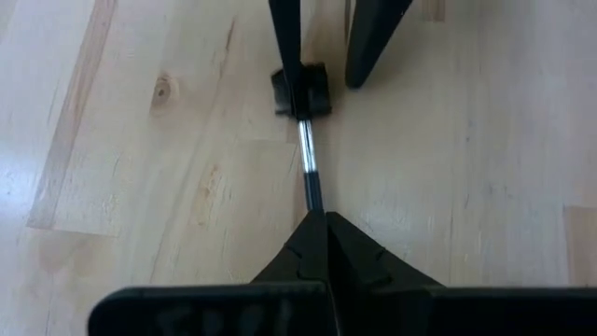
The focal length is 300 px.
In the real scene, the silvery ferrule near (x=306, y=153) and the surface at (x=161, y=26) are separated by 9.8 cm, point to point.
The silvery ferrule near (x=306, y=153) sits 12.4 cm from the camera.
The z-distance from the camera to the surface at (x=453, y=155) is 12.2 cm.
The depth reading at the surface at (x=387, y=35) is 11.5 cm.
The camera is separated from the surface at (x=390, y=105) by 12.9 cm.
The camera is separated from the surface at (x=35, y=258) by 12.5 cm.
